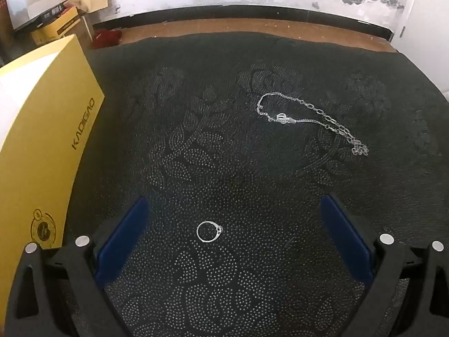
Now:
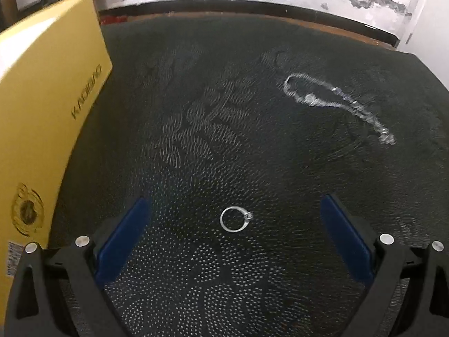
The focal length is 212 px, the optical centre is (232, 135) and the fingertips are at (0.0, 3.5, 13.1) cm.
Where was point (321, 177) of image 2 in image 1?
[289, 191]
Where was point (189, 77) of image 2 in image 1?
[172, 104]
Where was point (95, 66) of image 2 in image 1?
[89, 100]
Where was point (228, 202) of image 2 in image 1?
[204, 217]
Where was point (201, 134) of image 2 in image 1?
[181, 158]
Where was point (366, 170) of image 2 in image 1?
[335, 184]
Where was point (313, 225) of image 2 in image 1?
[278, 236]
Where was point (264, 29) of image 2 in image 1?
[243, 46]
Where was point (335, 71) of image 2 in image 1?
[310, 85]
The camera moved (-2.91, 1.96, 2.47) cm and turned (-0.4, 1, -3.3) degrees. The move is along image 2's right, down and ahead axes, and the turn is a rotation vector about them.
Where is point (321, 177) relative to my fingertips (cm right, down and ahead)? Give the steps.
In image 1: (289, 191)
Lens distortion: too large to triangulate
Estimated depth ≈ 16.5 cm
Right of the camera ≈ 7.4 cm
Down from the camera ≈ 3.5 cm
Offset = (right, down, depth) − fingertips = (7.4, 3.5, 16.5) − (0.0, 3.5, 13.1) = (7.4, 0.0, 3.4) cm
If I closed now, would that point be between the fingertips? no
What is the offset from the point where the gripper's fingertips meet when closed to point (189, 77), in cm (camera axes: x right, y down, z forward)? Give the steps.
In image 1: (172, 104)
Lens distortion: small
Without the rotation = (172, 104) rotated by (0.4, -1, 3.3) degrees = (170, 99)
Disparity in y = 99 − 77 = 22 px
Pixels from centre = 99 − 135 = -36 px
Depth = (focal length × move down − pixels from centre × move ahead) ÷ disparity = (212 × 1.96 − (-36) × 2.47) ÷ 22 = (415.52 − (-88.92)) ÷ 22 = 504.44 ÷ 22 = 22.9 cm
Right of the camera ≈ -4.8 cm
Down from the camera ≈ -6.5 cm
Offset = (right, down, depth) − fingertips = (-4.8, -6.5, 22.9) − (0.0, 3.5, 13.1) = (-4.8, -10.0, 9.8) cm
If I closed now, would that point be between the fingertips? no
